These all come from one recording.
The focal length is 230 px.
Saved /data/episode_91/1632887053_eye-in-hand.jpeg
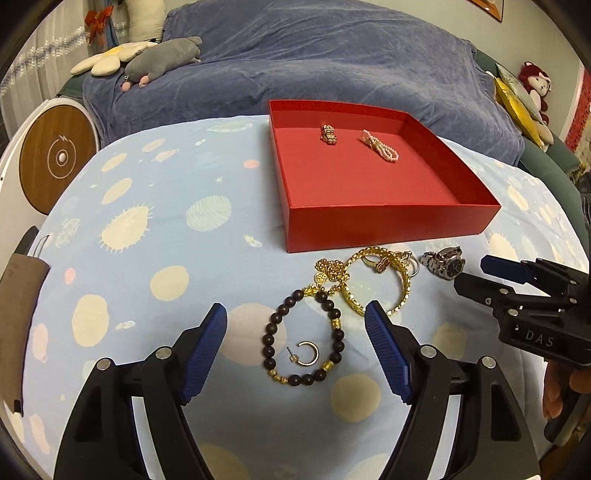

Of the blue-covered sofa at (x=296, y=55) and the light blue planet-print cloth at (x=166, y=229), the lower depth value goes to the light blue planet-print cloth.
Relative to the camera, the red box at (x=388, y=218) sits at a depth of 0.165 metres.
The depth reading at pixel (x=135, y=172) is 0.249 metres.
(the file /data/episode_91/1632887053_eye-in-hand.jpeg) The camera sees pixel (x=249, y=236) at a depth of 0.193 metres.
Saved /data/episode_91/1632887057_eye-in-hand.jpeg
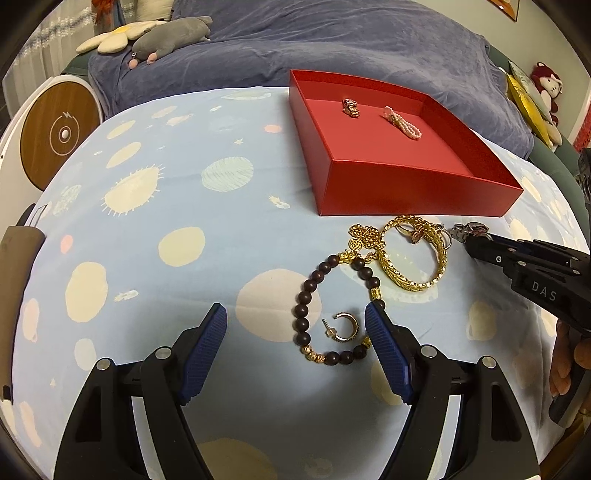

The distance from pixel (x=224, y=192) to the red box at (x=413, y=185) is 0.144 metres.
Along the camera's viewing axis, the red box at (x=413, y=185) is 0.143 metres out.
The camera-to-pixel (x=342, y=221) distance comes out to 0.164 metres.
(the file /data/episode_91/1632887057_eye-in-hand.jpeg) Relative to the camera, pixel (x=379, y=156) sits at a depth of 0.218 metres.
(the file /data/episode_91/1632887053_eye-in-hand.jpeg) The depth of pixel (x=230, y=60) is 0.762 metres.
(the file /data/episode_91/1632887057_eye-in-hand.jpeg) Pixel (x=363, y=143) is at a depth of 0.228 metres.
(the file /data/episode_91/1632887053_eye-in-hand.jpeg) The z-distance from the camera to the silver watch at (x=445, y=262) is 0.171 metres.
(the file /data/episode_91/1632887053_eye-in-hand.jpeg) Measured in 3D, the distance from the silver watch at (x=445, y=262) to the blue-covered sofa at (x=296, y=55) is 1.125 metres.
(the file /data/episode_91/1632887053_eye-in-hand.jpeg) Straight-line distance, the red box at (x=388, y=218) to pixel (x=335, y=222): 0.043 metres.
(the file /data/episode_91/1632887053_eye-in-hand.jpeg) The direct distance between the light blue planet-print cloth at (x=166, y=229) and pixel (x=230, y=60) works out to 1.043 metres.
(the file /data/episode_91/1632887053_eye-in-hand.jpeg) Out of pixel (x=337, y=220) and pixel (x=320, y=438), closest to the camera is pixel (x=320, y=438).
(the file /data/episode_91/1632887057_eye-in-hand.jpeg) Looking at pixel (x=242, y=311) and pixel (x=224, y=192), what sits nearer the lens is pixel (x=242, y=311).
